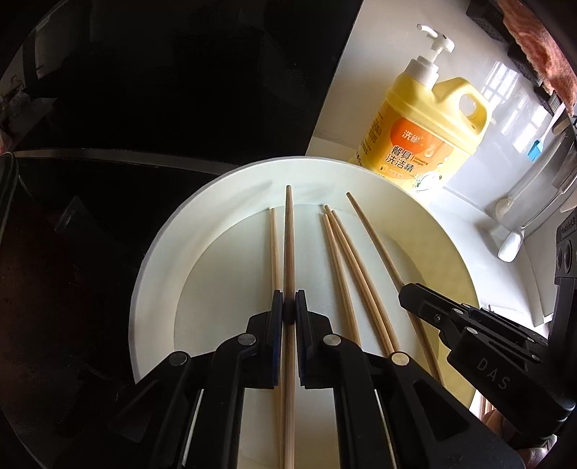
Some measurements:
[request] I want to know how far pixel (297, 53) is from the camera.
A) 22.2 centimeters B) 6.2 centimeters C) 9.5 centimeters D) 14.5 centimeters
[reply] D)
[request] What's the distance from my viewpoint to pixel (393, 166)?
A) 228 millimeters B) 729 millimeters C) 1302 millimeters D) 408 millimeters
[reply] A)
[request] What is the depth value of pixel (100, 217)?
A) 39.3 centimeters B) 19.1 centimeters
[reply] B)
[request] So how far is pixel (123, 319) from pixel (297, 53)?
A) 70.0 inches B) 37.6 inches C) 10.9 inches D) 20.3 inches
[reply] C)
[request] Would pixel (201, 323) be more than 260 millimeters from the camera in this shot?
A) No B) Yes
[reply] A)
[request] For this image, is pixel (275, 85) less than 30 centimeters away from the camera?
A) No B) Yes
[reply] B)
